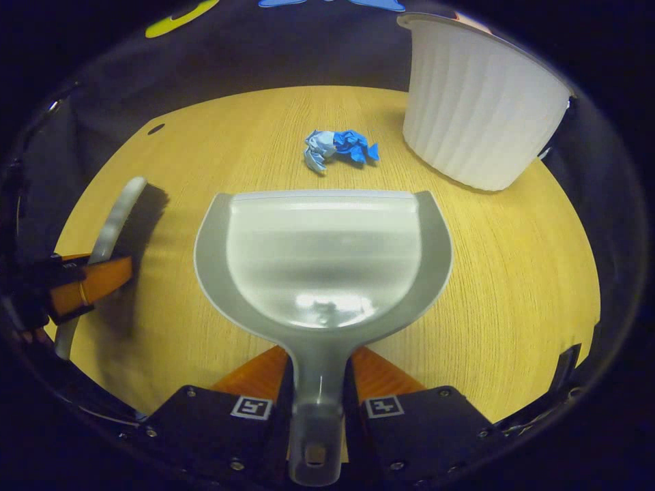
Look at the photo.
the crumpled blue trash near (340, 147) depth (meters) = 0.234
closer: point (160, 149) or point (428, 206) = point (428, 206)
the dustpan near (323, 262) distance to camera (meters) = 0.172
point (412, 293) depth (from camera) (meters) = 0.152
straight-line distance point (412, 293) to point (166, 169) (meters) = 0.380
